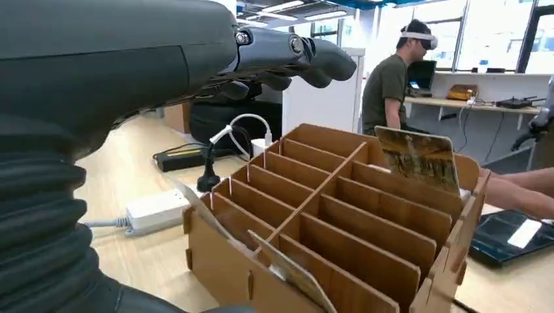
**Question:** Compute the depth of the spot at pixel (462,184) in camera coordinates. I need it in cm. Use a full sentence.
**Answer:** From where the picture was taken, the spot at pixel (462,184) is about 21.9 centimeters away.

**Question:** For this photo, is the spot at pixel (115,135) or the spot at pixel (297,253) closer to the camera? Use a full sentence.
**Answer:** Looking at the spot at pixel (115,135) and the spot at pixel (297,253), what sits nearer the lens is the spot at pixel (297,253).

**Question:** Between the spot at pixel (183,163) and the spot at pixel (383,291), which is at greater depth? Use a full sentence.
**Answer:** Ranking the spot at pixel (183,163) and the spot at pixel (383,291) by depth, the farther comes out as the spot at pixel (183,163).

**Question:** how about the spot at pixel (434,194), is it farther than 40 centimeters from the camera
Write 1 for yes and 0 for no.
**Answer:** 0

